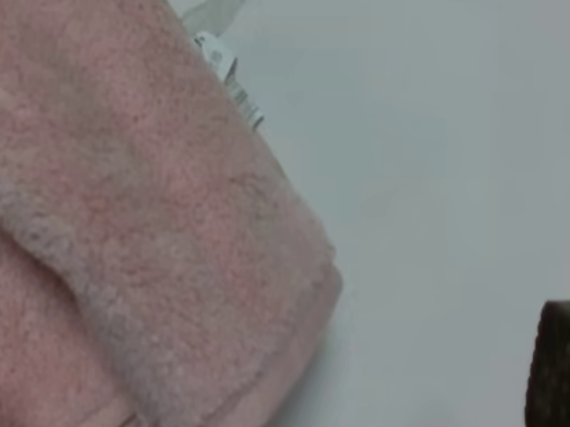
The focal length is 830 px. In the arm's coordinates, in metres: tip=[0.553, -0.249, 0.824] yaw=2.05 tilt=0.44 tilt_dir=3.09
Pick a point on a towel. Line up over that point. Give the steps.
Towel: pixel (0, 164)
Going straight down, the gripper lands at: (166, 331)
Gap right in the picture ≈ -0.029 m
Gap up in the picture ≈ 0.030 m
Picture right, in the arm's axes = (cos(yaw), sin(yaw)) = (cos(2.05), sin(2.05)) = (-0.461, 0.887)
Picture up, in the arm's axes = (-sin(yaw), cos(yaw)) = (-0.887, -0.461)
Move = gap right * picture right + gap up * picture up = -0.029 * (-0.461, 0.887) + 0.030 * (-0.887, -0.461) = (-0.013, -0.040) m
Goal = tip + move = (0.553, -0.249) + (-0.013, -0.040) = (0.540, -0.289) m
Distance to move = sqrt((-0.013)^2 + (-0.040)^2) = 0.042 m
Lined up already (within 0.02 m)? 0.042 >= 0.02, so no
